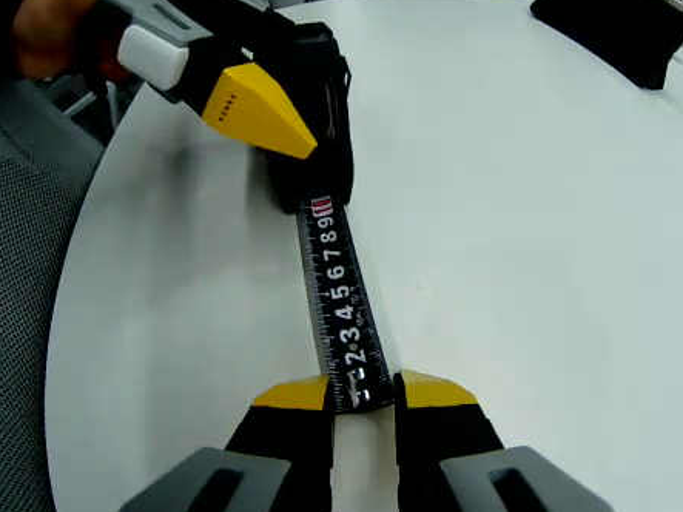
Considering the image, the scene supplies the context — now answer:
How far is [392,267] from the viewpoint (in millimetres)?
155

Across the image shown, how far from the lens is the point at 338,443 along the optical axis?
0.118m

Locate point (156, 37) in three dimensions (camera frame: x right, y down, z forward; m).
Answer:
(-0.077, -0.086, 0.096)

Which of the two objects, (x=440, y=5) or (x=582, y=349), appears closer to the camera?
(x=582, y=349)

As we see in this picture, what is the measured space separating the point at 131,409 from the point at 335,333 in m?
0.114

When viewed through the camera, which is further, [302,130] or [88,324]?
[88,324]

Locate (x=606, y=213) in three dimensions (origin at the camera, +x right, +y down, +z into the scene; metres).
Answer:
(0.165, -0.022, 0.154)

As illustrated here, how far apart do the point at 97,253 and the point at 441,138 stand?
24.8 centimetres

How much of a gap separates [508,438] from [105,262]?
24.3cm

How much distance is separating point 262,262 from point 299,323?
3.9cm

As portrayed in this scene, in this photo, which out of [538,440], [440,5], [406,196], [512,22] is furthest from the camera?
[440,5]

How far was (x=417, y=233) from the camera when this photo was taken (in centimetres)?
16.3

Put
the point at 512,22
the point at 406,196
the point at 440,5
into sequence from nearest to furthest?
the point at 406,196 → the point at 512,22 → the point at 440,5

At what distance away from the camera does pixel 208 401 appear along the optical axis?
13.0 centimetres

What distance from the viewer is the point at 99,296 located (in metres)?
0.163

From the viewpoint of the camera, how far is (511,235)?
15.6 cm

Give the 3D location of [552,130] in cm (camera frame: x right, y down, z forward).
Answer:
(15.8, -9.0, 19.4)

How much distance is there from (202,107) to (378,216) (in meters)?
0.103

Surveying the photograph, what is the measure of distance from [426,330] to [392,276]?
30mm

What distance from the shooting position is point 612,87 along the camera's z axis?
0.226m

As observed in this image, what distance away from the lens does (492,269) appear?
0.148 metres

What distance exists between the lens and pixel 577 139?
188 mm

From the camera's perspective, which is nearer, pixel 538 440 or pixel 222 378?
pixel 538 440
